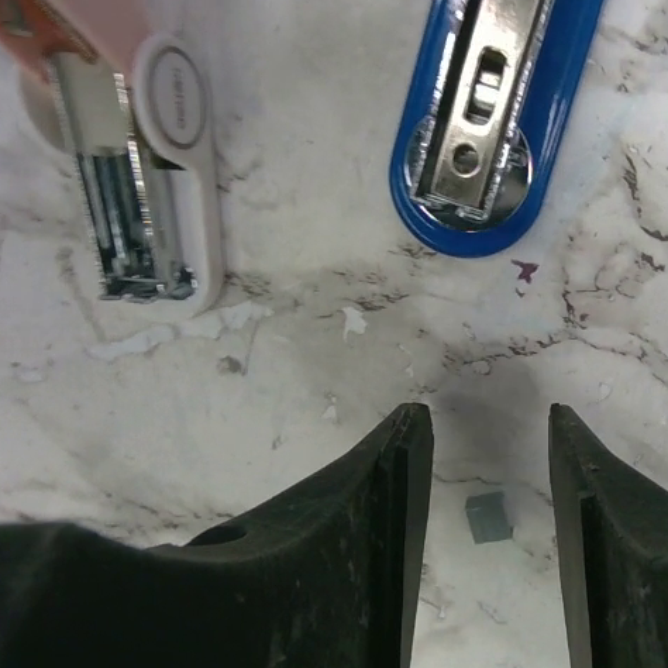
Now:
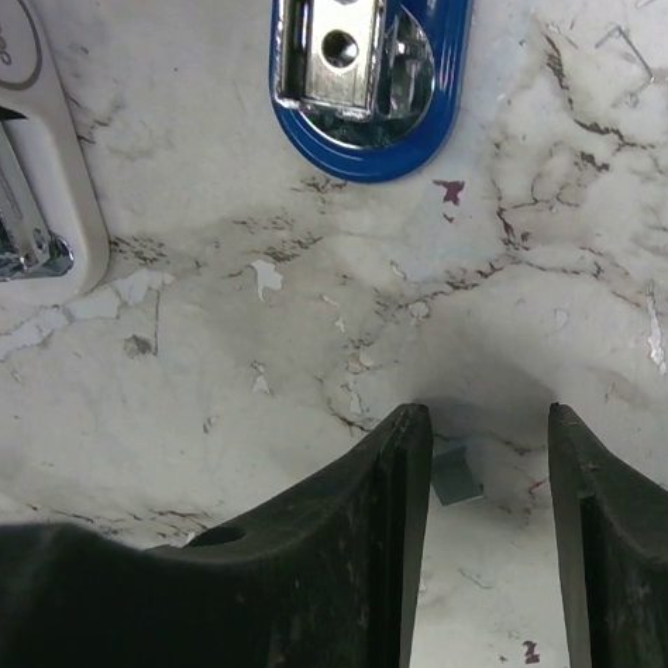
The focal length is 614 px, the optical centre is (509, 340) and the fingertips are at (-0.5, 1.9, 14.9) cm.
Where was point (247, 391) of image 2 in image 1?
[317, 417]
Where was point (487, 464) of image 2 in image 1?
[520, 511]
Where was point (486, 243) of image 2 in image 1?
[549, 318]
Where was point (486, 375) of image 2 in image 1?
[531, 431]
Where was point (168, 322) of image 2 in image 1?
[260, 348]
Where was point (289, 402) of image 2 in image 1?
[352, 432]
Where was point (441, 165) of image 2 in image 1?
[521, 248]
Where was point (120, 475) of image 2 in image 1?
[190, 476]
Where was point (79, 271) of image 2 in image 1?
[199, 298]
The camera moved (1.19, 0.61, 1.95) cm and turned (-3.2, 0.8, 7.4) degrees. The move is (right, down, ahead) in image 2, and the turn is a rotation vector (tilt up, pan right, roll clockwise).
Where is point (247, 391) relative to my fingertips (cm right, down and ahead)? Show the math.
Same point in image 1: (317, 417)
Lens distortion: small
With the camera's turn undone = (317, 417) rotated by (3.2, -0.8, -7.4) degrees = (318, 407)
Parallax in x = 318 − 247 = 71 px
Pixels from centre = 318 − 509 = -191 px
Depth = (focal length × move right − pixels from centre × move ahead) ÷ parallax = (614 × 1.19 − (-191) × 1.95) ÷ 71 = (730.66 − (-372.45)) ÷ 71 = 1103.11 ÷ 71 = 15.5 cm
Right of the camera = (x − centre x) × depth ÷ focal length = (247 − 509) × 15.5 ÷ 614 = -6.6 cm
Down from the camera = (y − centre y) × depth ÷ focal length = (391 − 340) × 15.5 ÷ 614 = 1.3 cm
From the fingertips = (right, down, depth) − fingertips = (-6.6, 1.3, 15.5) − (-0.5, 1.9, 14.9) = (-6.1, -0.6, 0.6) cm
Between the fingers? no
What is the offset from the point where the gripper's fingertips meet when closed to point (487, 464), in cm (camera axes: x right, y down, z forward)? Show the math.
Same point in image 1: (520, 511)
Lens distortion: small
With the camera's turn undone = (520, 511) rotated by (3.2, -0.8, -7.4) degrees = (531, 472)
Parallax in x = 531 − 487 = 44 px
Pixels from centre = 531 − 509 = 22 px
Depth = (focal length × move right − pixels from centre × move ahead) ÷ parallax = (614 × 1.19 − 22 × 1.95) ÷ 44 = (730.66 − 42.9) ÷ 44 = 687.76 ÷ 44 = 15.6 cm
Right of the camera = (x − centre x) × depth ÷ focal length = (487 − 509) × 15.6 ÷ 614 = -0.6 cm
Down from the camera = (y − centre y) × depth ÷ focal length = (464 − 340) × 15.6 ÷ 614 = 3.2 cm
From the fingertips = (right, down, depth) − fingertips = (-0.6, 3.2, 15.6) − (-0.5, 1.9, 14.9) = (-0.1, 1.3, 0.7) cm
Between the fingers? maybe
